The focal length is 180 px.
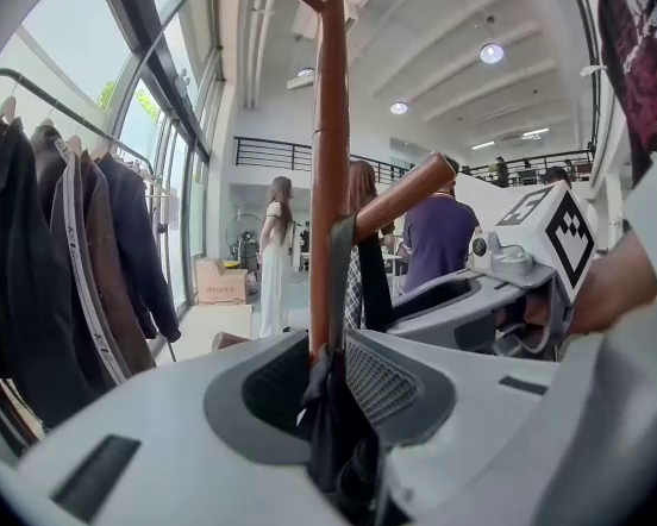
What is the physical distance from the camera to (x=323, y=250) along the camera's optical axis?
13.2 centimetres

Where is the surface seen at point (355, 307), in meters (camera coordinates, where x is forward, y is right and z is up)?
(0.125, 0.019, -0.031)

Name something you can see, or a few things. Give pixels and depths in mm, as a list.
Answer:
- peg (406, 195): 85 mm

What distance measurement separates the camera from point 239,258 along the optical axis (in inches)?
125.93

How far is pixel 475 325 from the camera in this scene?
0.318 feet

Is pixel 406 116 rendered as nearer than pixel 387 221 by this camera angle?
No

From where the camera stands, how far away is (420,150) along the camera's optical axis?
532.5 centimetres

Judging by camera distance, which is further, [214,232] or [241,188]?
[241,188]

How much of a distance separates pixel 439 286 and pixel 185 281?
2.923 meters

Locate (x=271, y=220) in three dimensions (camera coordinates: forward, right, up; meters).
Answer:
(1.477, -0.488, 0.361)

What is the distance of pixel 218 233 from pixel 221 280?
1.191m

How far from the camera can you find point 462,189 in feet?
13.161

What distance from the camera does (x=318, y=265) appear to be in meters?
0.133

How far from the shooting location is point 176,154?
60.82 inches

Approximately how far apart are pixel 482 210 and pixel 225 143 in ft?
21.114

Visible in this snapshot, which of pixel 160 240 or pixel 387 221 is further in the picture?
pixel 160 240

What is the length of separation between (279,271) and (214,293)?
1.522m

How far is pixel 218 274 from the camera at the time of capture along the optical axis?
2366 mm
